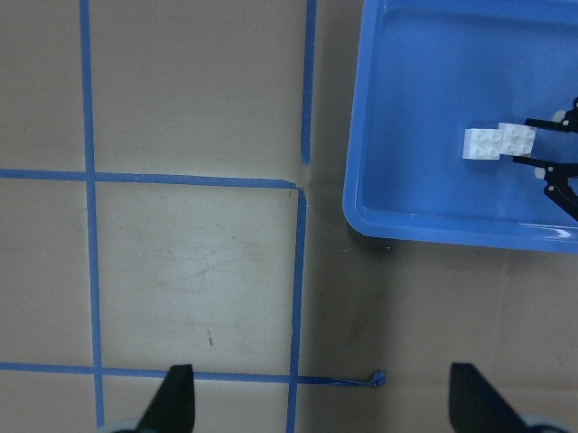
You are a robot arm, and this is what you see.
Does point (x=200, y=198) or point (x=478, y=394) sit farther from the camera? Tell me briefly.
Looks like point (x=200, y=198).
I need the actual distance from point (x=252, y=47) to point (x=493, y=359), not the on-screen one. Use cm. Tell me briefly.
Straight line: 46.0cm.
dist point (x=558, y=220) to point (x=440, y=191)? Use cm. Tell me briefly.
That's roughly 14.1cm.
